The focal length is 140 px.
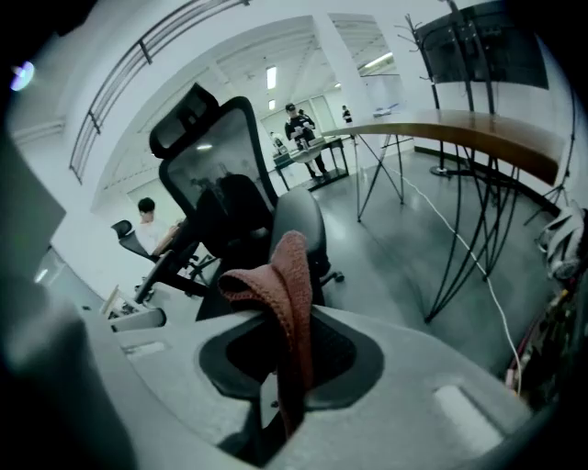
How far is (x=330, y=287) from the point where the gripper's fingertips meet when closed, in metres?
0.785

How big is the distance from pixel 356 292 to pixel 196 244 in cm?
152.1

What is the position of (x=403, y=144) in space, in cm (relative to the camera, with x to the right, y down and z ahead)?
(191.5, -165.1, 183.9)

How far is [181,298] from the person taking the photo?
141.0cm

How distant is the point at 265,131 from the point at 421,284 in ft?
22.801

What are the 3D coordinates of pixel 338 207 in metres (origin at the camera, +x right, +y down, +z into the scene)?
(0.443, -0.315, 1.412)

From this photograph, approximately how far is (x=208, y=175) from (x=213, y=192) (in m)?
0.069

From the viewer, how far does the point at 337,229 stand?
1.159m

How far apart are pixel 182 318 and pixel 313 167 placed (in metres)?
2.637

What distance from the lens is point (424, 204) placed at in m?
0.918

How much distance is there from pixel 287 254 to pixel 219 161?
1.736 feet

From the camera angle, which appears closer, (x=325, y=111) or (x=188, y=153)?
(x=188, y=153)

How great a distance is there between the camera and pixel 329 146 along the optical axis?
5.622 feet

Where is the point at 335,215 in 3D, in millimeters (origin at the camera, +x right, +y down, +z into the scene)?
(385, -211, 1324)

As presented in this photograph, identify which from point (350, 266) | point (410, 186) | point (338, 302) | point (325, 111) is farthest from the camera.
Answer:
point (325, 111)

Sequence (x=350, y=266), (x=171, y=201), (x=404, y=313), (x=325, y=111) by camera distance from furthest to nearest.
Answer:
(x=325, y=111), (x=171, y=201), (x=350, y=266), (x=404, y=313)

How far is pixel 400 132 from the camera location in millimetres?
207

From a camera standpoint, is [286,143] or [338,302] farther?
[286,143]

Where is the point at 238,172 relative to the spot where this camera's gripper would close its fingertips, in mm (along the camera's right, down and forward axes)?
(-204, -289, 350)

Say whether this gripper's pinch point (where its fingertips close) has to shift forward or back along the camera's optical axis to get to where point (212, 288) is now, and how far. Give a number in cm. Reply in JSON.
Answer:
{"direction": "forward", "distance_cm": 43.1}

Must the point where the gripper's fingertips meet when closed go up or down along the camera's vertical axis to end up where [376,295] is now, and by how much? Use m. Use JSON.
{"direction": "down", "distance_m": 0.264}

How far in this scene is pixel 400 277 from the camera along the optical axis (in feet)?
2.162

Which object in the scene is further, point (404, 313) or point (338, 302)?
point (338, 302)

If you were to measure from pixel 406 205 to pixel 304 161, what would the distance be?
137.1 centimetres

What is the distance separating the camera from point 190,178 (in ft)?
1.523

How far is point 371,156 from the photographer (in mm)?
1734

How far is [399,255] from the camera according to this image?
75.1 cm
